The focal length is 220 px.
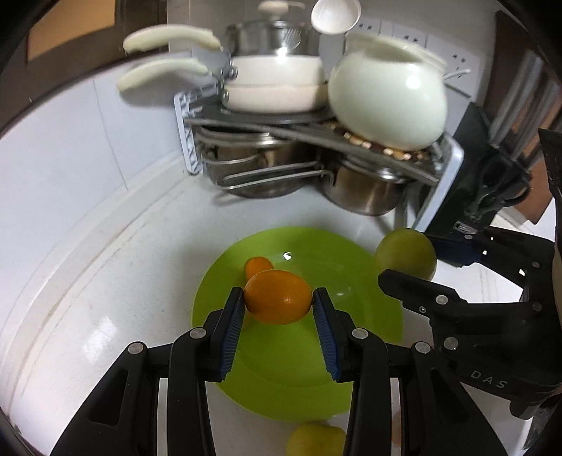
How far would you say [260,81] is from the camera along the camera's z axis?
8.90 inches

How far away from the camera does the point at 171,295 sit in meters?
0.229

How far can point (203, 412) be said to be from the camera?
0.144 ft

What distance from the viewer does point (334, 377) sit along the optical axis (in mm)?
66

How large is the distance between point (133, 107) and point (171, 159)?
0.435 feet

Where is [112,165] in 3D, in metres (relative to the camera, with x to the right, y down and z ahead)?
(-0.255, -0.111, 0.245)

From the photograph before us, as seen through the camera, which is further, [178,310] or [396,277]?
[178,310]

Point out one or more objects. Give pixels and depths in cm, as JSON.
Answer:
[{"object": "green plate", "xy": [299, 379], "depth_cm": 16.9}]

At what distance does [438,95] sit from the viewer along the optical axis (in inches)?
5.62

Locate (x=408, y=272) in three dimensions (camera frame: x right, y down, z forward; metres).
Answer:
(0.084, 0.022, 0.120)

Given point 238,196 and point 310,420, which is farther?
point 238,196

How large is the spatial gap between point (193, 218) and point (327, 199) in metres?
0.222

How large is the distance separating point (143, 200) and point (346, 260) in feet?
1.093

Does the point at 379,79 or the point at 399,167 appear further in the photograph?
the point at 399,167

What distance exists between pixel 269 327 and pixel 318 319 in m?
0.117

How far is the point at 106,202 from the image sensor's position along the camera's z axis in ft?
0.847

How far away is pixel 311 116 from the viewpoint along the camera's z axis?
254 millimetres

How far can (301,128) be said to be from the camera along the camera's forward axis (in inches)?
9.62
